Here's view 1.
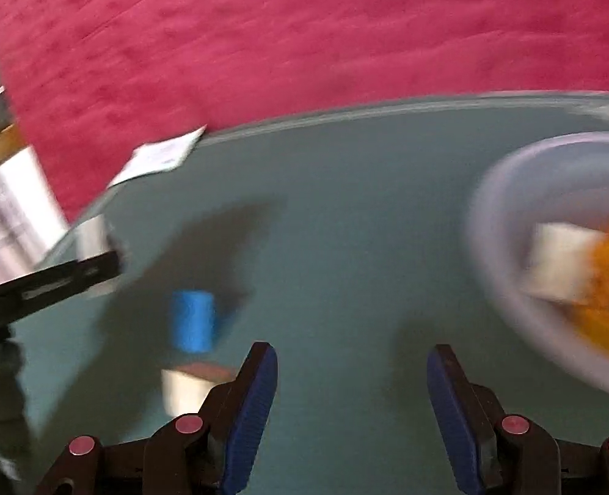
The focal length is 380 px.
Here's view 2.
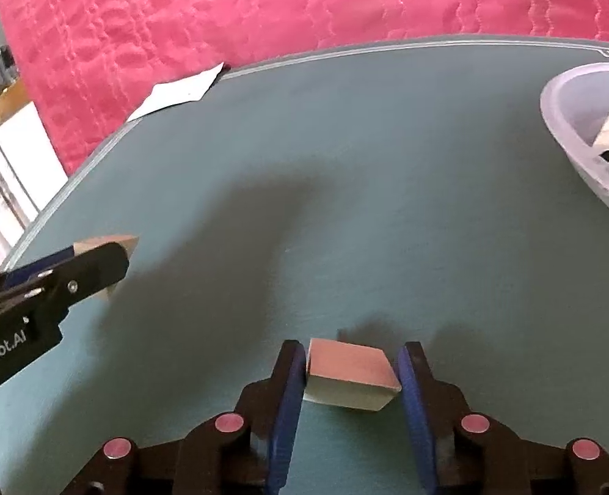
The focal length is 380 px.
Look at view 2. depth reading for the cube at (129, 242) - 7 in
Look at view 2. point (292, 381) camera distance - 4 in
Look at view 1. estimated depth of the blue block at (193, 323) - 9 in
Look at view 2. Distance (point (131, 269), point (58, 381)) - 4 in
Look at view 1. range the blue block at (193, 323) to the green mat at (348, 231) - 5 in
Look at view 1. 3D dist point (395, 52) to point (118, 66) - 18 in
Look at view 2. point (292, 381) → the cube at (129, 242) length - 5 in
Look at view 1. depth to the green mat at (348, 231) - 11 in
